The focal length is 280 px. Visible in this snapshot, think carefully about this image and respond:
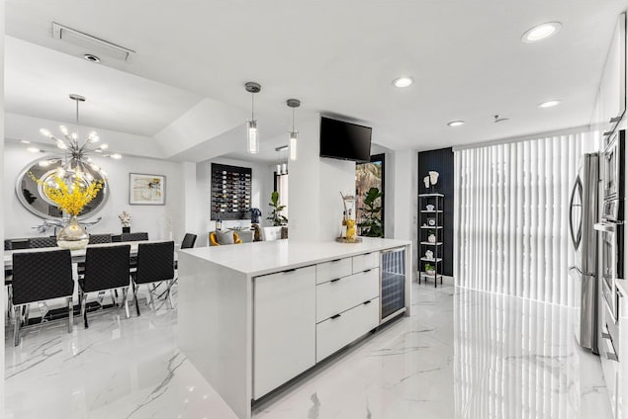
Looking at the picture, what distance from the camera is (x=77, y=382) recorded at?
80.2 inches

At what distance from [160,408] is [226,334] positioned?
1.99 ft

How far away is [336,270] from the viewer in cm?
234

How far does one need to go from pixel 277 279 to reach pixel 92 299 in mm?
3583

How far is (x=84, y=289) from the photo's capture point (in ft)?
9.96

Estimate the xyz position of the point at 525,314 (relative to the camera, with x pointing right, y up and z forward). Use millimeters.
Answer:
(2558, -1273, 3388)

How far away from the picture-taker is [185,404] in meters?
1.82

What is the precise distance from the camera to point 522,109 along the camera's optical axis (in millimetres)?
2965

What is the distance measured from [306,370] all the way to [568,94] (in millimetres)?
3321

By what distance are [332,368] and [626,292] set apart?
1.85 meters

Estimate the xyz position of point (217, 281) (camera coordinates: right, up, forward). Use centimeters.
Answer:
(-67, -49, 193)

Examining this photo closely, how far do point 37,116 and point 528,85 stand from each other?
6.49 m

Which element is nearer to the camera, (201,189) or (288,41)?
(288,41)

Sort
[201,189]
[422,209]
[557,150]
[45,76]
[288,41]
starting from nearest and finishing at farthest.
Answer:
1. [288,41]
2. [45,76]
3. [557,150]
4. [422,209]
5. [201,189]

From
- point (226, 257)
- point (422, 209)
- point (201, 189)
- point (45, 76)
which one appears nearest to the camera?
point (226, 257)

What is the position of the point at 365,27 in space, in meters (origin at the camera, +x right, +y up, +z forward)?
(0.30, 1.07, 1.65)

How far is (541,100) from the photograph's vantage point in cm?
272

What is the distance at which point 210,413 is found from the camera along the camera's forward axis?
1.75 metres

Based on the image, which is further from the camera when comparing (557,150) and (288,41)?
(557,150)

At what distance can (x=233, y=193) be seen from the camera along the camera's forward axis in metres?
7.72

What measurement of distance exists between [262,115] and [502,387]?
11.5ft

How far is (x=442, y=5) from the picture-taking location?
1.46 meters
